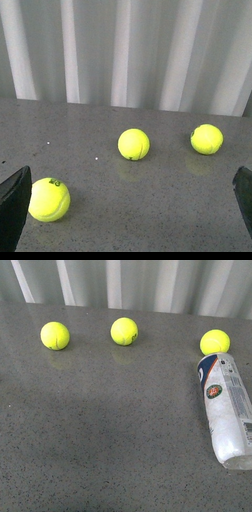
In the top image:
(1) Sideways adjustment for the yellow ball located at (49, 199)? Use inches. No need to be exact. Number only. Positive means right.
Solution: -4
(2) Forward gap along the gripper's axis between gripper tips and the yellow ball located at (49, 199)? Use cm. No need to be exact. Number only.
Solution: 18
